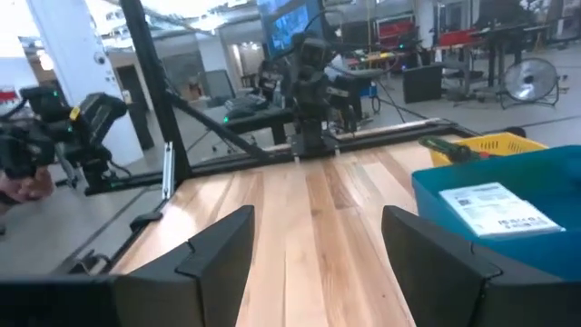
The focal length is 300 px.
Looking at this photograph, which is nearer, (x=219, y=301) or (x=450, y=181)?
(x=219, y=301)

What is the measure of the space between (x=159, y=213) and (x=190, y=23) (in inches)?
144.38

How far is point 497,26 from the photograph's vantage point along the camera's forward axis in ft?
12.048

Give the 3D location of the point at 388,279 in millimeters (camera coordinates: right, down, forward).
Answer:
(113, 131, 340)

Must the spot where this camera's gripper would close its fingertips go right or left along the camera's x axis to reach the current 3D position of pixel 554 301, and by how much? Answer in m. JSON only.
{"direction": "right", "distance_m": 0.030}

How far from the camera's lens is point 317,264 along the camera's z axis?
1.262 feet

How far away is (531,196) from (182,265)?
0.541 metres

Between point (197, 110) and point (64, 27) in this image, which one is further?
point (64, 27)

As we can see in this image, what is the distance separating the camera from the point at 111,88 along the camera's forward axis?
2.794m

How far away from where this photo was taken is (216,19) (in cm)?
365.9

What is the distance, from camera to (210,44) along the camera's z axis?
12.164 ft

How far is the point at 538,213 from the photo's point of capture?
0.345 meters

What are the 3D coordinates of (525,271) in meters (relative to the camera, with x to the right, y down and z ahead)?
(0.049, 0.022, 0.061)

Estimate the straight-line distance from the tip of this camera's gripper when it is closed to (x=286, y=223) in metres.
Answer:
0.392

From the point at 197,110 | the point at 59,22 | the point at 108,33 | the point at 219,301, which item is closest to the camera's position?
the point at 219,301

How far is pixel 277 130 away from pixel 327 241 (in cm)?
79.5

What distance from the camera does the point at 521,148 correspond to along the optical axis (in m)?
0.516

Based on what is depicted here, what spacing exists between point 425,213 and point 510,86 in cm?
429.0

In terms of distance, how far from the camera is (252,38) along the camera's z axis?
3.771 metres

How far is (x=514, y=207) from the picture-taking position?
0.363 meters

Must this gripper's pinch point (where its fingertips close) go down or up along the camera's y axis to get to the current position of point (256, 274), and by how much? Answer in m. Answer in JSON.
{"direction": "down", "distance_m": 0.124}

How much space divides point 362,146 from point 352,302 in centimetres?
52.0

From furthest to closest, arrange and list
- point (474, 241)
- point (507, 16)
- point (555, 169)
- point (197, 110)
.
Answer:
point (507, 16), point (197, 110), point (555, 169), point (474, 241)

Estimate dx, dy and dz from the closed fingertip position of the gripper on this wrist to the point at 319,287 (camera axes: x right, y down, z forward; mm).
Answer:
(22, 125, 237)

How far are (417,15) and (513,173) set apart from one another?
160.79 inches

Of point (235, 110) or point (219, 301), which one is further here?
point (235, 110)

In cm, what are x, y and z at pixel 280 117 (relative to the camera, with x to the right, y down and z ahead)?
(-4.4, -19.2, 118.0)
